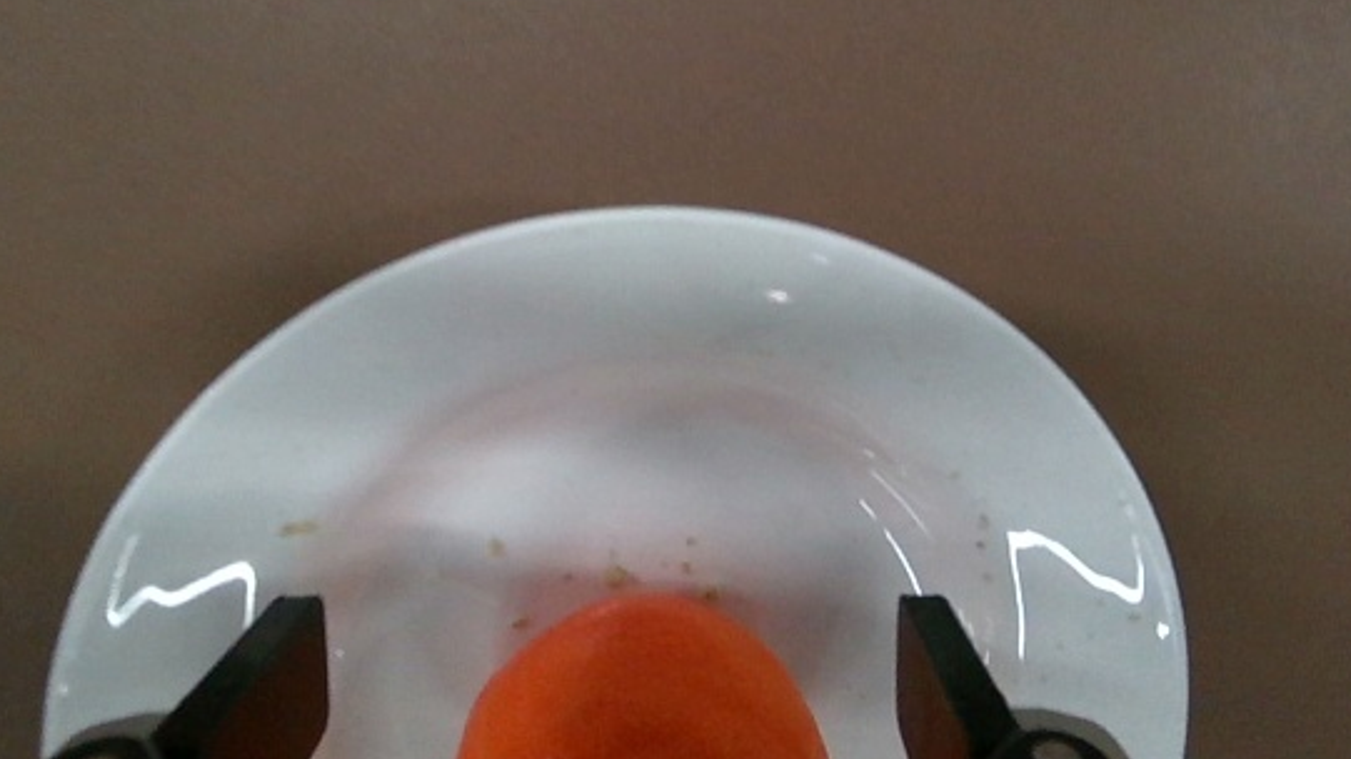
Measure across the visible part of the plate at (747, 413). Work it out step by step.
Actual size ≈ 20.0 cm
Edge pixels: (104, 525), (1156, 519)
Apparent size = sqrt((1156 - 104)^2 + (525 - 519)^2) = 1052 px
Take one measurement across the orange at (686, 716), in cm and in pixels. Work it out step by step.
Actual size ≈ 6.3 cm
Edge pixels: (470, 716), (810, 716)
Apparent size = 810 - 470 = 340 px
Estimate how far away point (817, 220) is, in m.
0.212
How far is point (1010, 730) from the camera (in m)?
0.113
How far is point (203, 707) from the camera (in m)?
0.116
